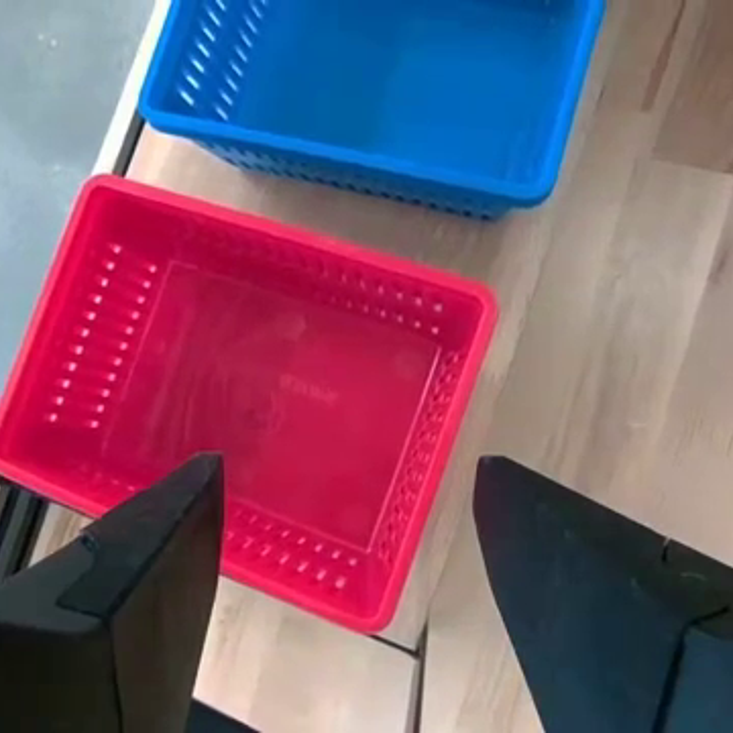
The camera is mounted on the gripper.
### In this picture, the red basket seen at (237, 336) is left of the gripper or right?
Hmm, left.

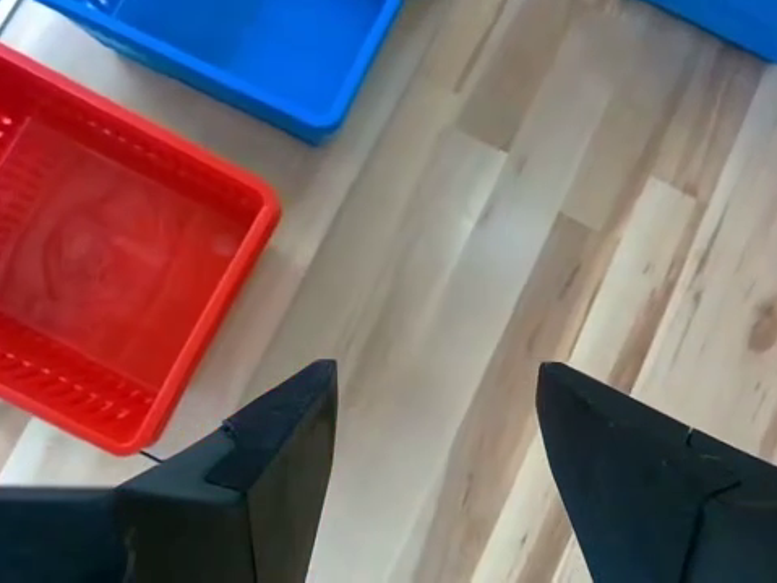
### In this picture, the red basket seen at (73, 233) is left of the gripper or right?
Hmm, left.

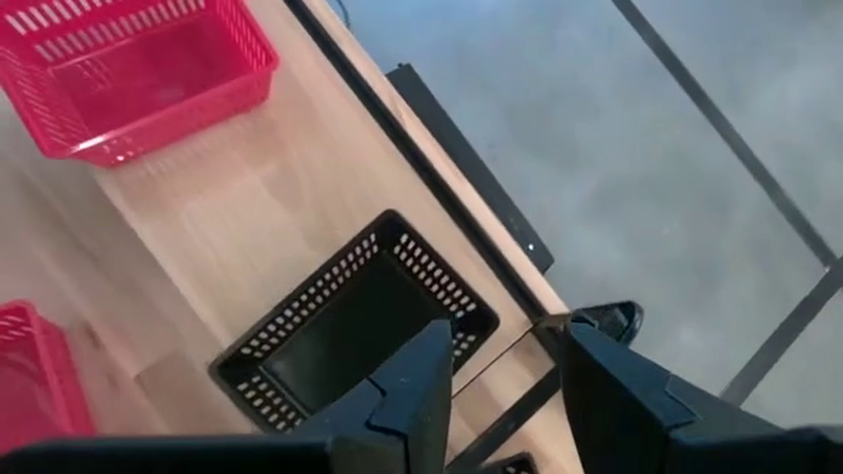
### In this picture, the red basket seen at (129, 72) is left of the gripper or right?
Hmm, left.

